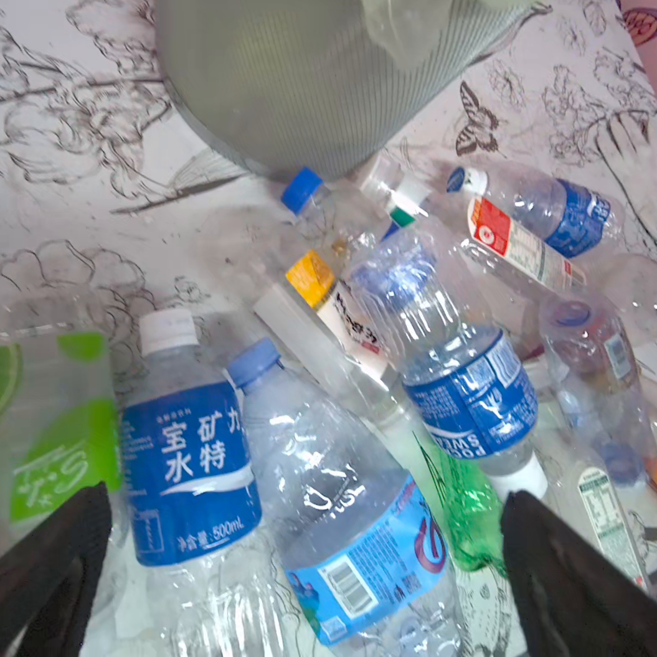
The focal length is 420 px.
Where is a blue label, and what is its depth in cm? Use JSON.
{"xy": [188, 471], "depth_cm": 20.0}
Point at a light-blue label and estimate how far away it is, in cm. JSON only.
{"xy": [479, 406], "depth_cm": 22.2}
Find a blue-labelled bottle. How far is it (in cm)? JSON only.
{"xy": [358, 538], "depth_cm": 23.2}
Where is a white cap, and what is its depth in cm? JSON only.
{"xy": [167, 326], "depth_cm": 23.3}
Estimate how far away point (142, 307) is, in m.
0.274
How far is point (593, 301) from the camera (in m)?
0.298
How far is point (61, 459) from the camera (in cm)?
18.9
